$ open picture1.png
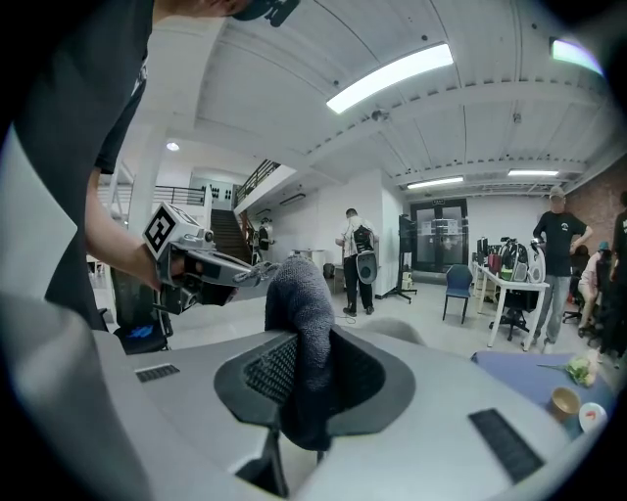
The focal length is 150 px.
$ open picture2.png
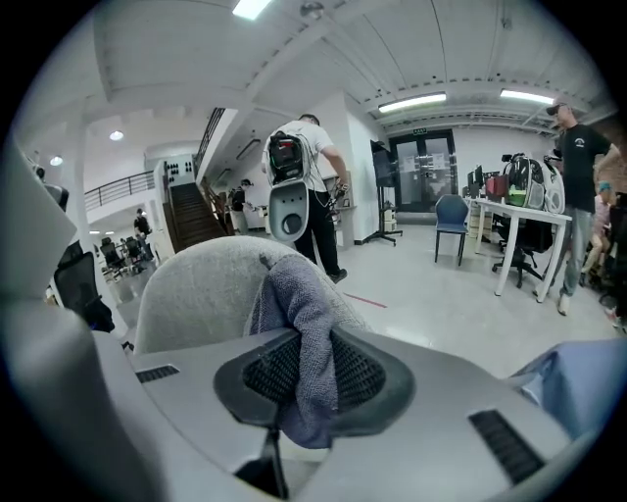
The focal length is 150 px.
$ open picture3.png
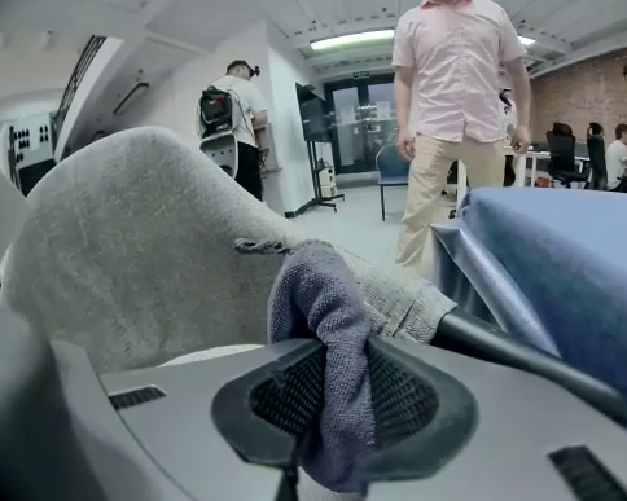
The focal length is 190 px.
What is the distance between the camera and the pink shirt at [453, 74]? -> Relative to the camera, the pink shirt at [453, 74] sits at a depth of 0.43m.
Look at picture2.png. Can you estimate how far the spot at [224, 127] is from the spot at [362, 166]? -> The straight-line distance between the spot at [362, 166] and the spot at [224, 127] is 2.96m.
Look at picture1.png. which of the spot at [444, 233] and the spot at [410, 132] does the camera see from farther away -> Depth comparison of the spot at [444, 233] and the spot at [410, 132]: the farther is the spot at [444, 233].
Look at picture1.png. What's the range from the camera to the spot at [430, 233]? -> The spot at [430, 233] has a depth from the camera of 4.35m.
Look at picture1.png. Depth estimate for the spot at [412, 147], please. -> Relative to the camera, the spot at [412, 147] sits at a depth of 2.11m.
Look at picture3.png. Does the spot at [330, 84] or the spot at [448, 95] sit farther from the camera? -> Depth comparison of the spot at [330, 84] and the spot at [448, 95]: the farther is the spot at [330, 84].
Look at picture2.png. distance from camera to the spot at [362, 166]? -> The spot at [362, 166] lies at roughly 2.52m from the camera.
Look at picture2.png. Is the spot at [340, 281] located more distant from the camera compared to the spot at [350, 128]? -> Nope.
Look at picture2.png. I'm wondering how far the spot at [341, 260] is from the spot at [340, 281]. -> The real-world distance between the spot at [340, 281] and the spot at [341, 260] is approximately 0.62m.
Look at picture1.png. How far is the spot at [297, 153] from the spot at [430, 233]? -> Taking depth into account, the spot at [297, 153] and the spot at [430, 233] are 4.79m apart.
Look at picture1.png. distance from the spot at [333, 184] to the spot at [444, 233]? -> Measured in 3D, the distance from the spot at [333, 184] to the spot at [444, 233] is 3.97m.
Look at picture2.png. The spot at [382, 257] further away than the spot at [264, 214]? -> Nope.
